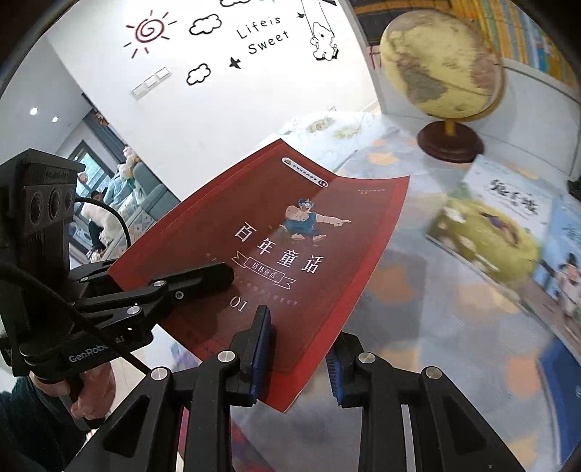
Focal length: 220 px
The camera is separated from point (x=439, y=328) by 0.173 meters.
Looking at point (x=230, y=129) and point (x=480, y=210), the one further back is point (x=230, y=129).
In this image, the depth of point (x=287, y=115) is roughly 1.447 meters.
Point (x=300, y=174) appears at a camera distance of 0.217 meters.
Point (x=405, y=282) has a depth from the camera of 0.214 meters.
